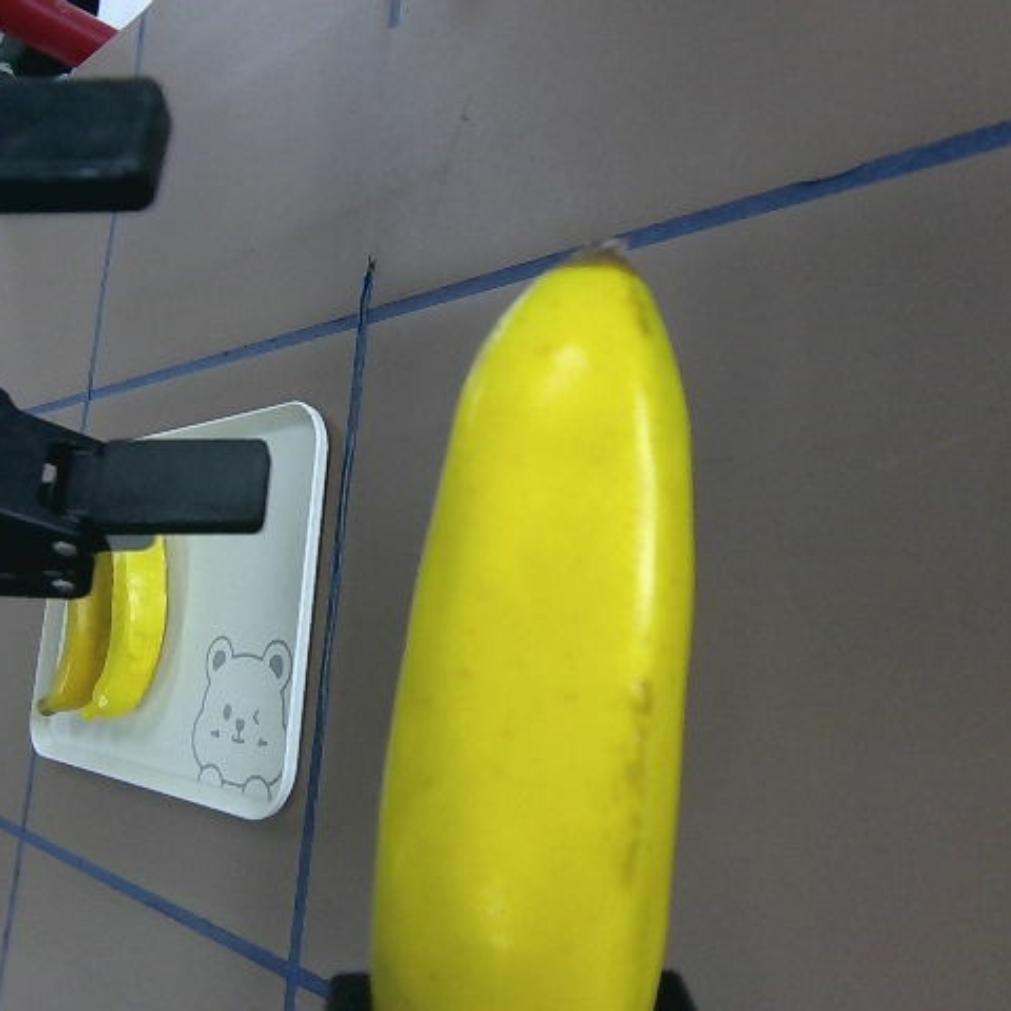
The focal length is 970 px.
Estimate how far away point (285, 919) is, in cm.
57.5
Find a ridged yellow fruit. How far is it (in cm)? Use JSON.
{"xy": [531, 767], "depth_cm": 12.3}
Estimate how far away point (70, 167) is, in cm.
21.0
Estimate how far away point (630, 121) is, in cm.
48.9
